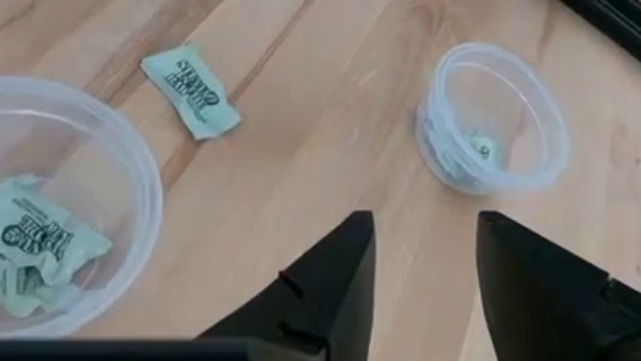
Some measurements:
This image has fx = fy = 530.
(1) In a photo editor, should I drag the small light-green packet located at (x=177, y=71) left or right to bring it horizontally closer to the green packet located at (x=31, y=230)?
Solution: left
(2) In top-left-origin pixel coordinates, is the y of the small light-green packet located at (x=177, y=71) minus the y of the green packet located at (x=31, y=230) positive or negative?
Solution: negative
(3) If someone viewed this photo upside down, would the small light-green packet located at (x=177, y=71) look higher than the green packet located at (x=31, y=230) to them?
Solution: no
